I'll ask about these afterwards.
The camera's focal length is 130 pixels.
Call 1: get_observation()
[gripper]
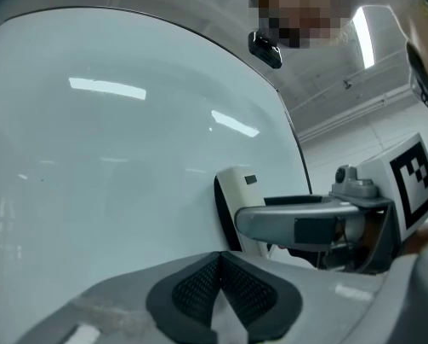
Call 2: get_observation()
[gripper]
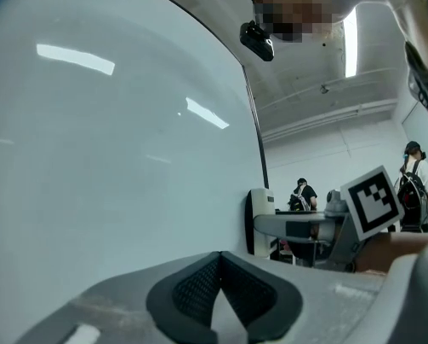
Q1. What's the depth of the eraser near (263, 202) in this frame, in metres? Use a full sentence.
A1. The camera is separated from the eraser near (263, 202) by 0.214 meters.

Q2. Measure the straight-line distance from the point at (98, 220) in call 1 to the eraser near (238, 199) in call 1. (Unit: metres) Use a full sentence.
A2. The estimated distance from the eraser near (238, 199) in call 1 to the point at (98, 220) in call 1 is 0.145 meters.

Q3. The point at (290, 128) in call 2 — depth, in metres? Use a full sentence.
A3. The point at (290, 128) in call 2 has a depth from the camera of 2.907 meters.

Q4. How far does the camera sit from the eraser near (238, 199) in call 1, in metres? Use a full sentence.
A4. The z-distance from the camera to the eraser near (238, 199) in call 1 is 0.135 meters.

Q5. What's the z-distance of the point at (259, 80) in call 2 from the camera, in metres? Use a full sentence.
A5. As far as I can tell, the point at (259, 80) in call 2 is 2.209 meters from the camera.

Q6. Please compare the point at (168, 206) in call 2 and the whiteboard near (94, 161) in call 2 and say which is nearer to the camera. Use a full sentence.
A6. Of the whiteboard near (94, 161) in call 2 and the point at (168, 206) in call 2, the one nearer the lens is the whiteboard near (94, 161) in call 2.

